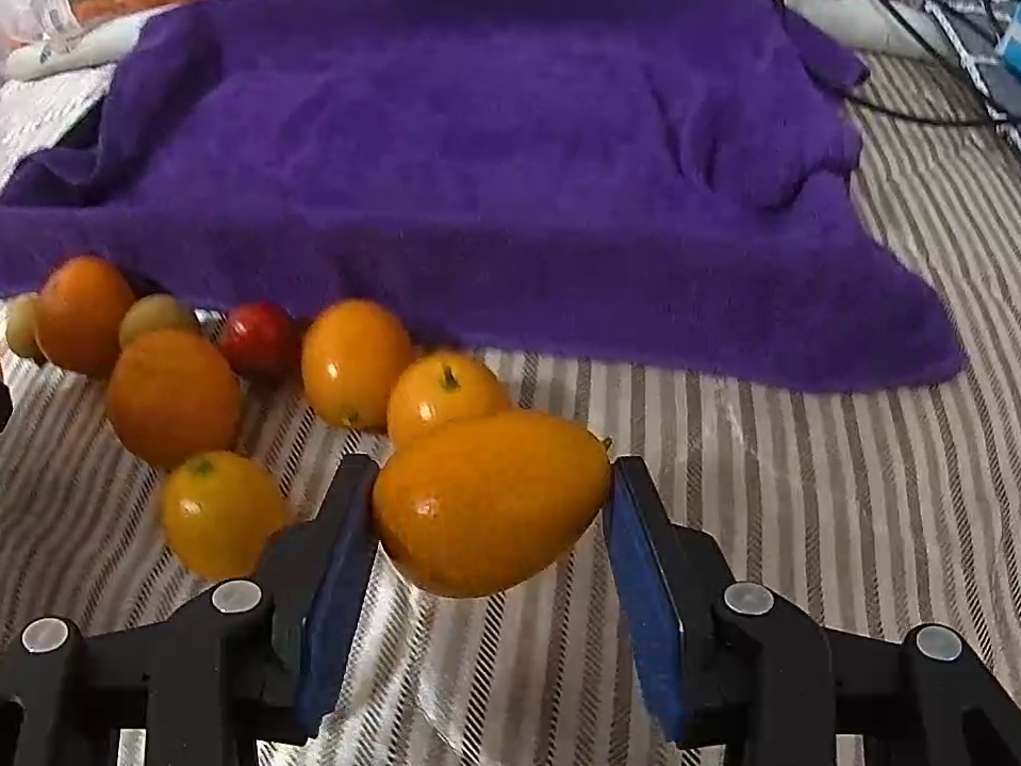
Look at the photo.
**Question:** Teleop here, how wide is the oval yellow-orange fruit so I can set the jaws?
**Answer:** 40 mm.

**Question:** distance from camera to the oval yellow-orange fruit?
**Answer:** 100 mm.

